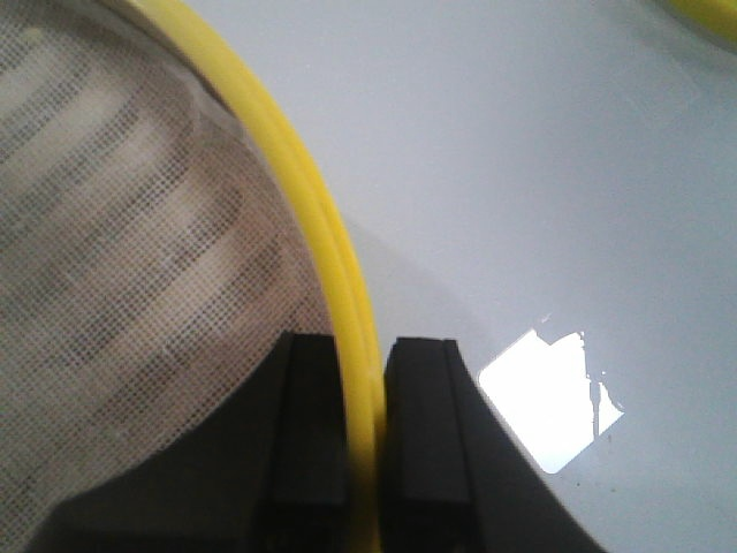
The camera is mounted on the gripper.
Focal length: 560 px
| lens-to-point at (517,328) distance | 24.1 cm. |
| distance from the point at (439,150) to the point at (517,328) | 8.5 cm. |
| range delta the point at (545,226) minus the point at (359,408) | 16.0 cm. |
